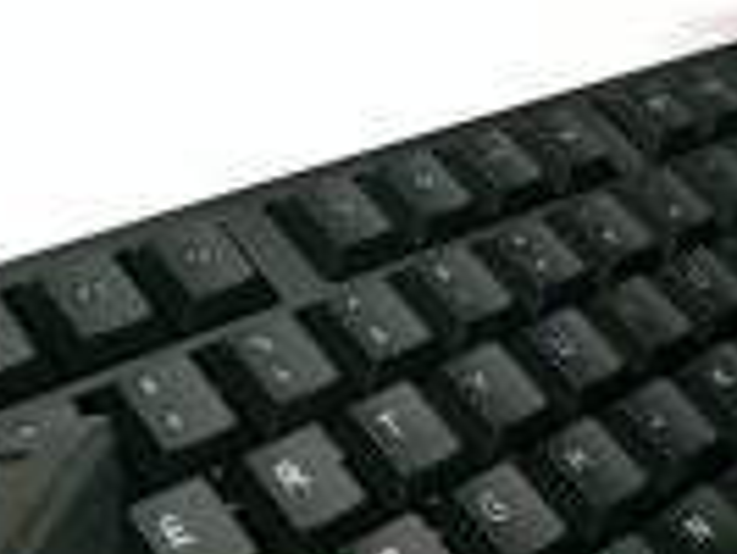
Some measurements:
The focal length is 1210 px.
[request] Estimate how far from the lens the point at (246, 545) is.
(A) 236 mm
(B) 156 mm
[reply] B
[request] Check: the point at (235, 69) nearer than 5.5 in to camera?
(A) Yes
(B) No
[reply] B
